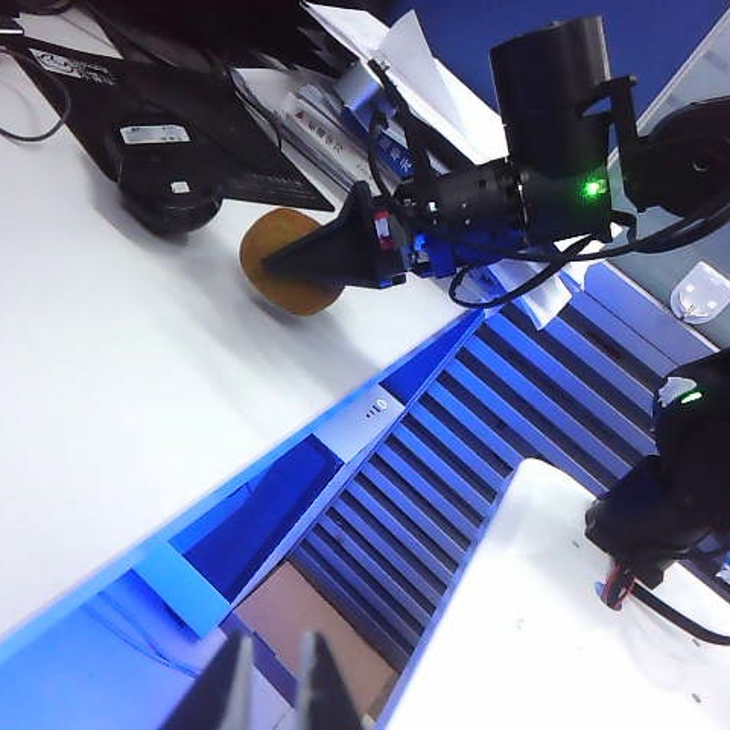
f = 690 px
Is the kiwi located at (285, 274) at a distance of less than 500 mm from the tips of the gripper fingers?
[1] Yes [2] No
[1]
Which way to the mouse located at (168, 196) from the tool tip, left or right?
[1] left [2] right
[1]
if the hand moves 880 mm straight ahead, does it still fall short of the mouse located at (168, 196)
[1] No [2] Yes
[1]
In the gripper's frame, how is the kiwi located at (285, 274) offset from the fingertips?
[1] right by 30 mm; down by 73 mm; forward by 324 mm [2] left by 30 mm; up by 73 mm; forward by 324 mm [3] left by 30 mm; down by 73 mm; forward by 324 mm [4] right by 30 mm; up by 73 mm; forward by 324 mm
[3]
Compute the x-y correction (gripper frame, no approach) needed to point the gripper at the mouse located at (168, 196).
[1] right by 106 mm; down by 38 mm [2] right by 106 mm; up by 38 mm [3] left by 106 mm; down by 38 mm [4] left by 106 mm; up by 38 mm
[3]
